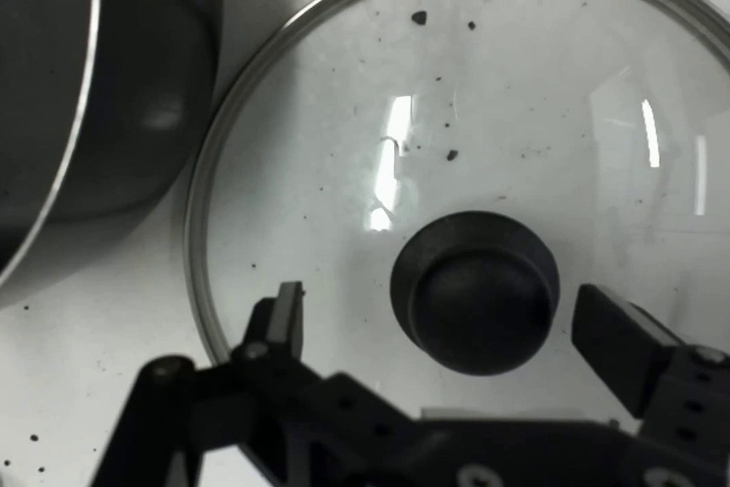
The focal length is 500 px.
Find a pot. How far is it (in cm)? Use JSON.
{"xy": [61, 86], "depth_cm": 21.9}
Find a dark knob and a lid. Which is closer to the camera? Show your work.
Dark knob: pixel (475, 271), depth ≈ 16.7 cm
Lid: pixel (475, 154), depth ≈ 19.9 cm
Depths: 16.7 < 19.9
Closer: dark knob
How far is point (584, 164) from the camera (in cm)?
19.3
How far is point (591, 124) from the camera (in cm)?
18.9
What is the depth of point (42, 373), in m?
0.27
